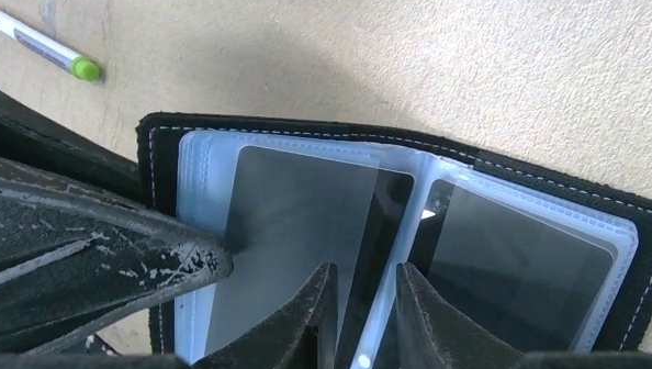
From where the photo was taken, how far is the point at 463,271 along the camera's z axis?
0.14m

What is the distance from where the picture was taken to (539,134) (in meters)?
0.13

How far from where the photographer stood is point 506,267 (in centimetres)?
13.3

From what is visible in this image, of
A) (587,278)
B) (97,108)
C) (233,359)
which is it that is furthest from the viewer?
(97,108)

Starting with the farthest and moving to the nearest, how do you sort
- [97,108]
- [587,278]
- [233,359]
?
[97,108], [587,278], [233,359]

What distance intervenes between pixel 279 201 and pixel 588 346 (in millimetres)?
98

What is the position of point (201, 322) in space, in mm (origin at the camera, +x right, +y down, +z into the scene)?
(-39, 44, 153)

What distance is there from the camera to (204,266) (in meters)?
0.14

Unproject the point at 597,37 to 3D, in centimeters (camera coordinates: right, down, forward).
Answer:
(6.9, -3.7, 11.8)

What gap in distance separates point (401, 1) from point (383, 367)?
0.12 metres

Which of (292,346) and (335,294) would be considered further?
(335,294)

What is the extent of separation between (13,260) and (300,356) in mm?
84

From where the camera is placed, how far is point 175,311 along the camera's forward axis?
151 mm

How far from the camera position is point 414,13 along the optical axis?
146 millimetres

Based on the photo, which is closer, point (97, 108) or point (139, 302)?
point (139, 302)

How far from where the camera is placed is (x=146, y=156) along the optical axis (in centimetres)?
13.2

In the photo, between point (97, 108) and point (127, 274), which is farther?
point (97, 108)

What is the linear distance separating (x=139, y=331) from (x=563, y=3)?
26.0 centimetres

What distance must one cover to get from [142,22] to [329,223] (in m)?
0.14

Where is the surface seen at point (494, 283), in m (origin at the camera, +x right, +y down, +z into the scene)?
(0.050, 0.030, 0.136)

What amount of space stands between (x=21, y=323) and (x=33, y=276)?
15 millimetres

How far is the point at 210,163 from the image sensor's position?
134 millimetres

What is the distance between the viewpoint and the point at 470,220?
5.42 inches
